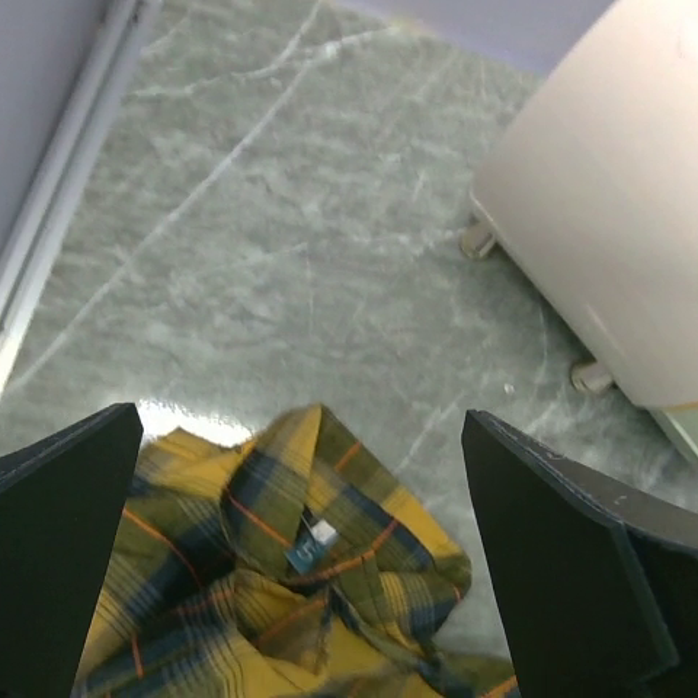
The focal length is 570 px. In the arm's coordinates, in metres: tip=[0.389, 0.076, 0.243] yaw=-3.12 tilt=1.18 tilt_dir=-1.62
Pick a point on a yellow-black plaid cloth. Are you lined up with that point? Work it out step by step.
Yellow-black plaid cloth: pixel (205, 611)
Spot straight below the gripper: (260, 476)
Gap right in the picture ≈ -0.024 m
Gap up in the picture ≈ -0.065 m
Picture right, in the arm's axes = (cos(yaw), sin(yaw)) = (cos(-3.12), sin(-3.12)) = (-1.000, -0.022)
Picture up, in the arm's axes = (-sin(yaw), cos(yaw)) = (0.022, -1.000)
Move = gap right · picture right + gap up · picture up = -0.024 · (-1.000, -0.022) + (-0.065) · (0.022, -1.000) = (0.023, 0.066) m
Goal = tip + move = (0.389, 0.076) + (0.023, 0.066) = (0.412, 0.142) m
Length of the move = √(0.023² + 0.066²) = 0.070 m
Lined up (within 0.02 m)? 0.070 ≥ 0.02, so no
